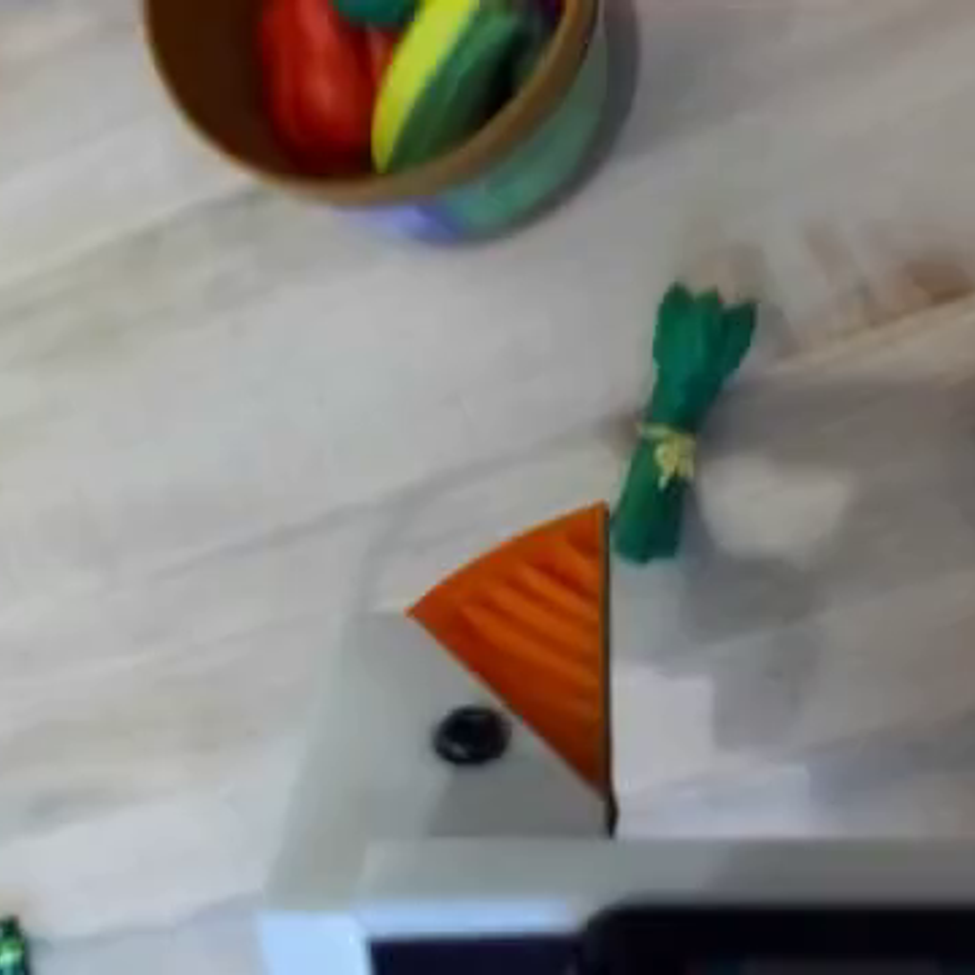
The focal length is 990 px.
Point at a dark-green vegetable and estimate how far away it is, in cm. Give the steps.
Location: (683, 418)
Opposite edges: (645, 562), (712, 291)
Size in the image = √((712 − 645)² + (562 − 291)²) = 279 px
Physical size ≈ 9.5 cm
Depth = focal length × physical size / size in the image = 990 × 9.5 / 279 = 33.7 cm
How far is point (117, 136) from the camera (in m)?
0.411
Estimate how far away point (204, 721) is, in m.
0.401
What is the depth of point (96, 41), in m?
0.414
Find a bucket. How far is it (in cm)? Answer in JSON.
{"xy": [423, 185], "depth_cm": 28.7}
